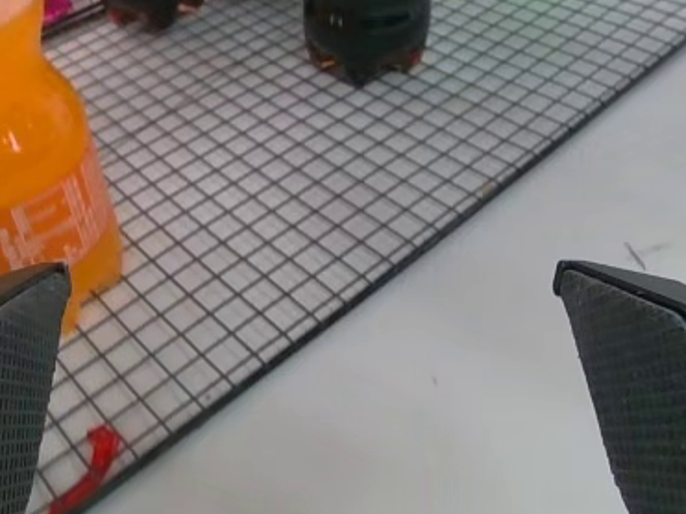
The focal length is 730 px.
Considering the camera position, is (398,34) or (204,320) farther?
(398,34)

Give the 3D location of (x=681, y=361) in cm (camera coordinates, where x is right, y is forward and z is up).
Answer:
(3.5, 8.1, -1.1)

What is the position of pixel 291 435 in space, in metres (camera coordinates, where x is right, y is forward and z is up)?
(-0.016, 0.224, -0.054)

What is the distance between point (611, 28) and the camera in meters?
0.383

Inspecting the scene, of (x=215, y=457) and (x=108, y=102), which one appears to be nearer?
(x=215, y=457)

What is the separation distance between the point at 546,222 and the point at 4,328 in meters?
0.238

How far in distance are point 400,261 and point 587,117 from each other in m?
0.119

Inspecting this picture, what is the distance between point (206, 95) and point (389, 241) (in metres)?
0.131

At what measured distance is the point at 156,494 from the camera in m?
0.210

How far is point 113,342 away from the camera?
248 millimetres

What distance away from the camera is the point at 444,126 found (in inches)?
12.95

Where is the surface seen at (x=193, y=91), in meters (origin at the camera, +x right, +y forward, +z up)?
(-0.074, 0.351, 0.082)

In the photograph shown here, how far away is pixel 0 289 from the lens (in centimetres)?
8.4

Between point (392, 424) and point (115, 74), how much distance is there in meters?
0.238

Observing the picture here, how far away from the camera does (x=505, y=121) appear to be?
0.331m

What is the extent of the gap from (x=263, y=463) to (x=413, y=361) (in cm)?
5.9

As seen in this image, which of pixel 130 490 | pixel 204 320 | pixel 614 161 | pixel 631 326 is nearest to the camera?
pixel 631 326

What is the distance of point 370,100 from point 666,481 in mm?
277

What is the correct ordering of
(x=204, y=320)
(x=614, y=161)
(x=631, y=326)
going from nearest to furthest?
(x=631, y=326) < (x=204, y=320) < (x=614, y=161)

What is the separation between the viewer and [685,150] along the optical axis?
0.315m

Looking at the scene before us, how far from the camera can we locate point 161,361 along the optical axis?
24.2cm

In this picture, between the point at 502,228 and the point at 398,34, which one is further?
the point at 398,34

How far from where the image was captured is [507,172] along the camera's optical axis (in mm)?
306
